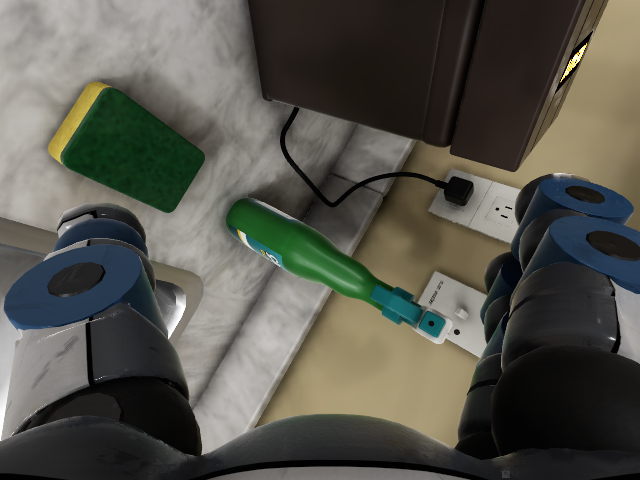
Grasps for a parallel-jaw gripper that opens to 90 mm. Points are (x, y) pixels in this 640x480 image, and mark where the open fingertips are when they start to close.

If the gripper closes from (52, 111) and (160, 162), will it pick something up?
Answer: No

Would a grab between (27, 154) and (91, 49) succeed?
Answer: No

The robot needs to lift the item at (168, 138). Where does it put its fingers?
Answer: [[102, 196], [159, 107]]

